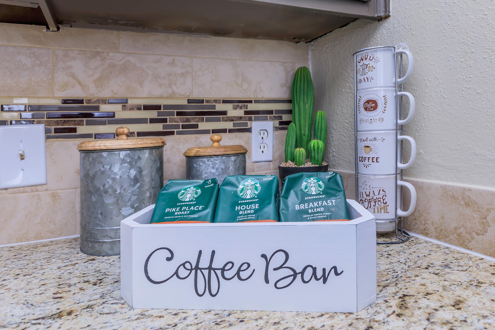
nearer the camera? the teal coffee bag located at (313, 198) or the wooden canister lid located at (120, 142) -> the teal coffee bag
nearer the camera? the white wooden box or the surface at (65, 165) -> the white wooden box
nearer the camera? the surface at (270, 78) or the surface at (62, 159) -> the surface at (62, 159)
